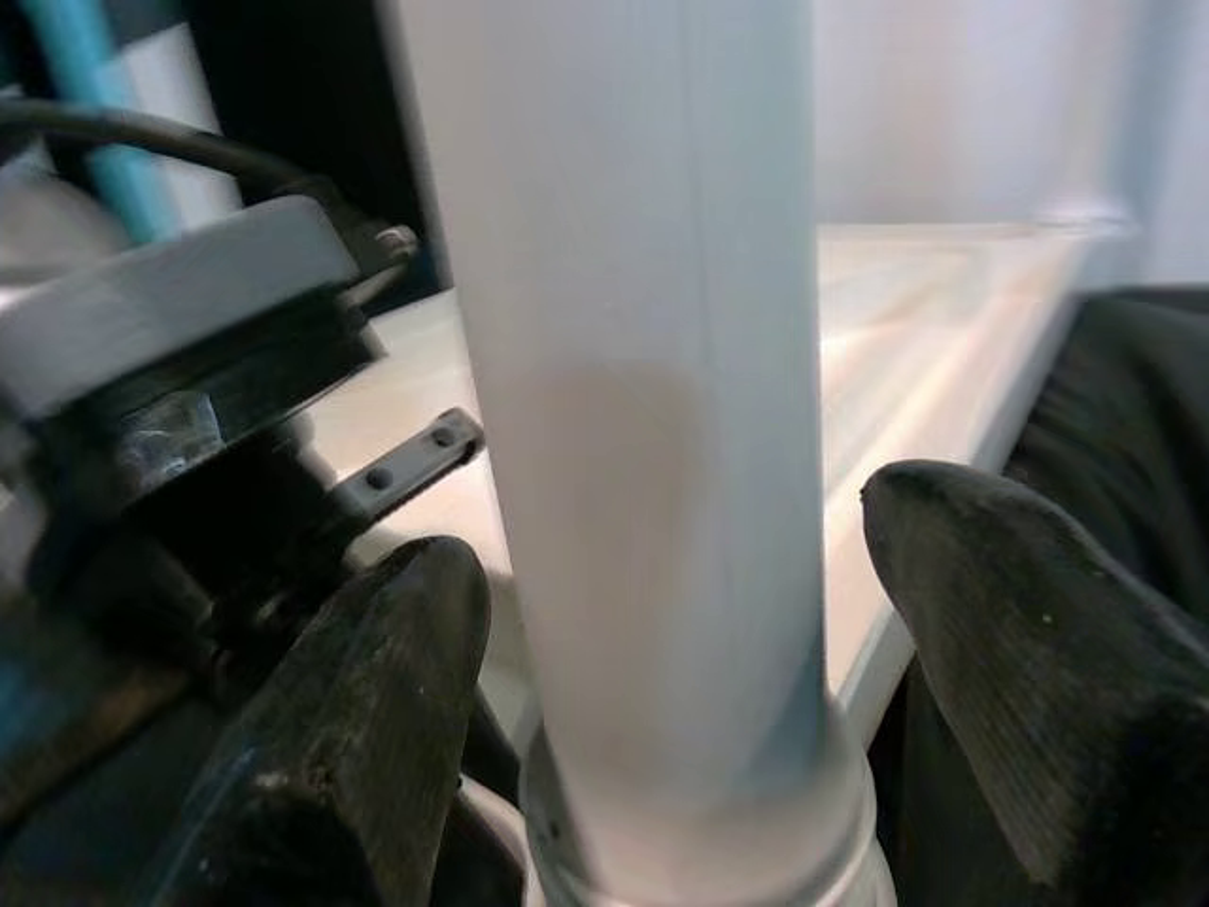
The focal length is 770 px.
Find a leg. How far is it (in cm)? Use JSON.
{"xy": [622, 380], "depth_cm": 8.0}
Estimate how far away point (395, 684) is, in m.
0.069
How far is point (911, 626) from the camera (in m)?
0.084
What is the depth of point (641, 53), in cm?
6.8
